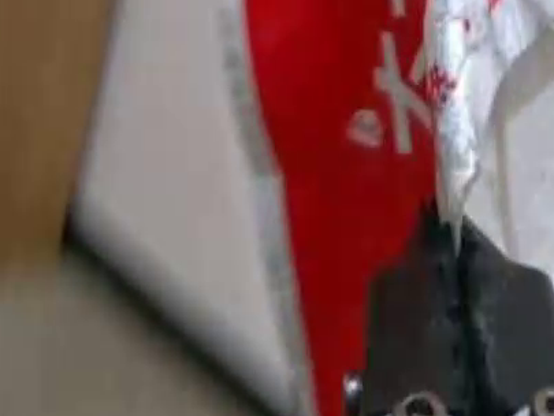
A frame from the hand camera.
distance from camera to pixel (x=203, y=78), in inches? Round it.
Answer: 29
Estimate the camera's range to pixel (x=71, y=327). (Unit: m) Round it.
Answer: 0.82
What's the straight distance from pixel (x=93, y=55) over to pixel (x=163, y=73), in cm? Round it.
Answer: 8
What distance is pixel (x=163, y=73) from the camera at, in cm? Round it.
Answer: 77
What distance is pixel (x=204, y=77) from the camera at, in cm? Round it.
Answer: 74
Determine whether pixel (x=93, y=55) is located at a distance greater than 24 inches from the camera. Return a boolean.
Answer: True
